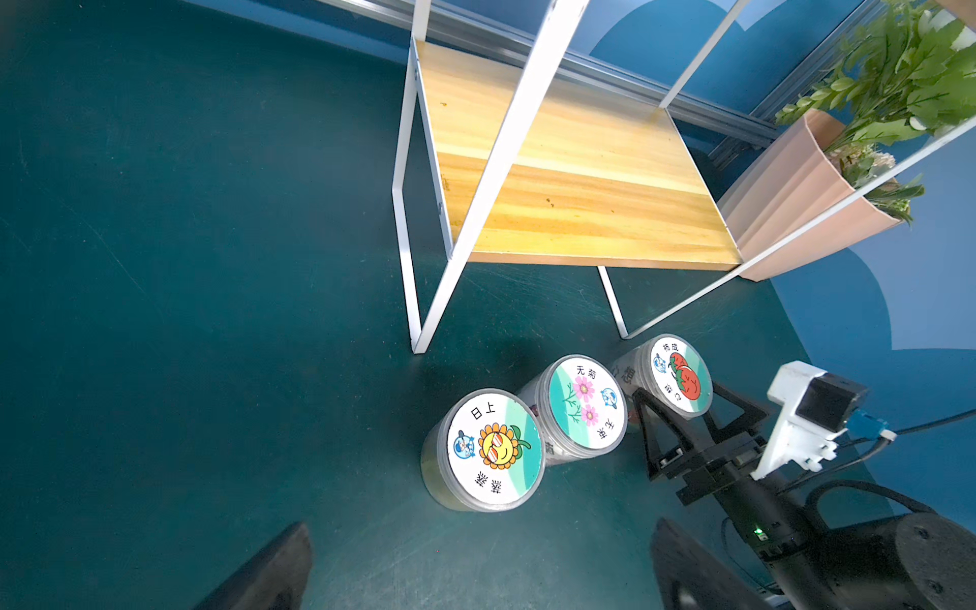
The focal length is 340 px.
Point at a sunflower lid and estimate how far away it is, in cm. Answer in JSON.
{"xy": [493, 433], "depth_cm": 24.9}
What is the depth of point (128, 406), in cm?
24.9
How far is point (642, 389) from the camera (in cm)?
32.1
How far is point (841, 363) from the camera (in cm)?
55.4
